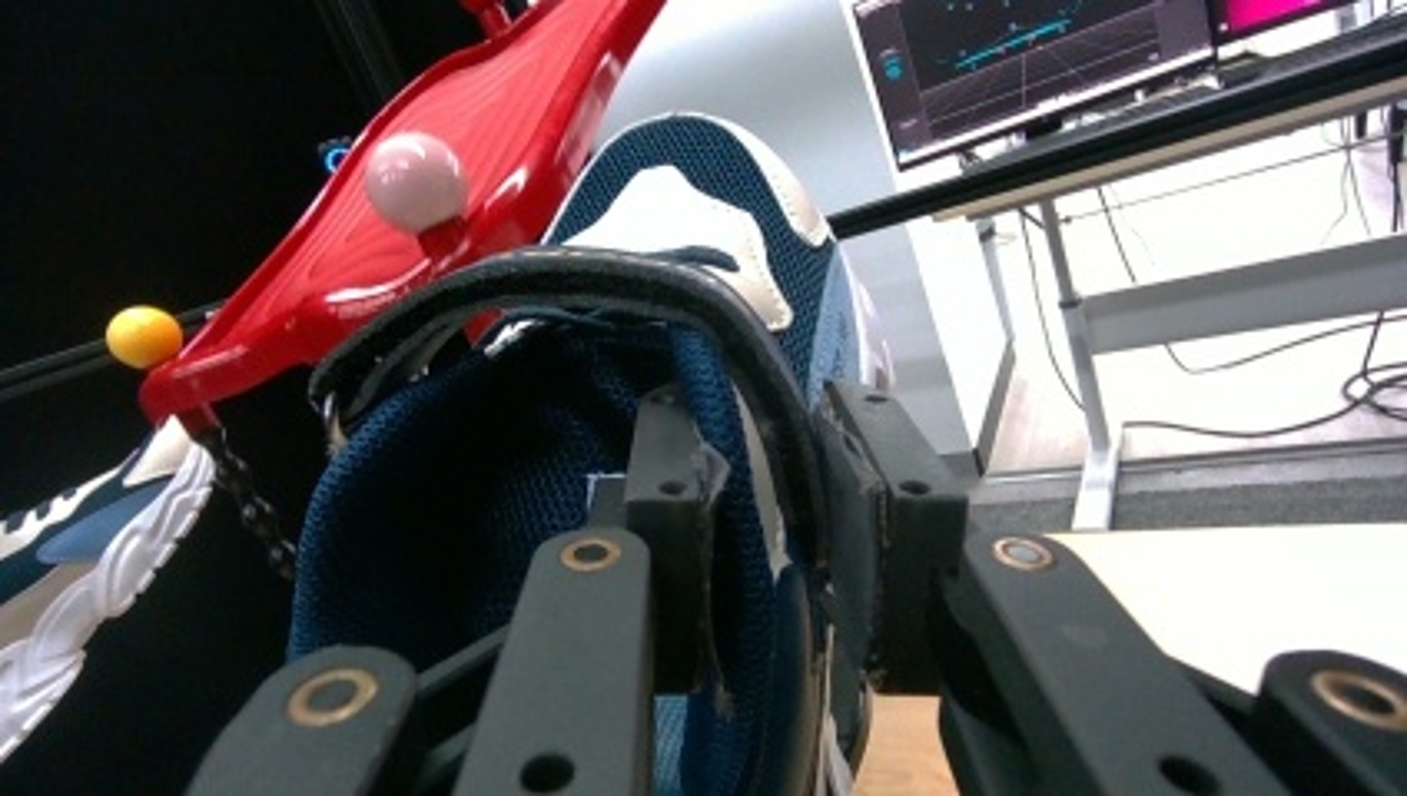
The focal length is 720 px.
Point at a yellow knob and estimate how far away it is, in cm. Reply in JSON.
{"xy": [144, 336], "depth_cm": 36.0}
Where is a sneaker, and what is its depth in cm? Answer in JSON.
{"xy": [84, 545], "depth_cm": 39.0}
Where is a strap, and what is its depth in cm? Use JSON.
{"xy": [642, 286], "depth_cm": 9.4}
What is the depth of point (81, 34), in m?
1.099
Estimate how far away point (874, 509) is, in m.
0.079
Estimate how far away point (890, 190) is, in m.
1.630
